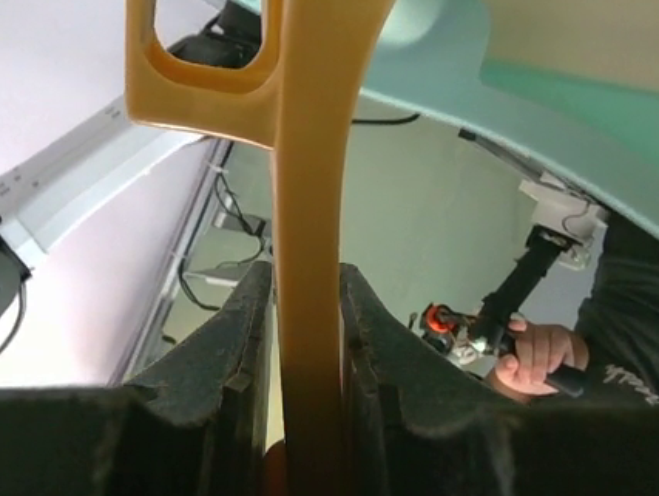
Input: I'd like the distance from the camera to the orange scoop near (312, 217). I need it in cm.
Output: 8.5 centimeters
Input: For this image, determine the depth of the point at (309, 190). I need it in cm.
Output: 8.3 centimeters
Input: The point at (334, 47) vs the point at (466, 113), which is nearer the lens?
Output: the point at (334, 47)
Input: Under 3.4 centimeters from the camera, the point at (340, 62)? Answer yes or no.
Output: no
Input: Who's farther from the camera here, the point at (628, 51) or the point at (314, 172)?
Output: the point at (628, 51)
Input: Give me the depth of the point at (525, 289). I need it in cm.
Output: 108.3 centimeters
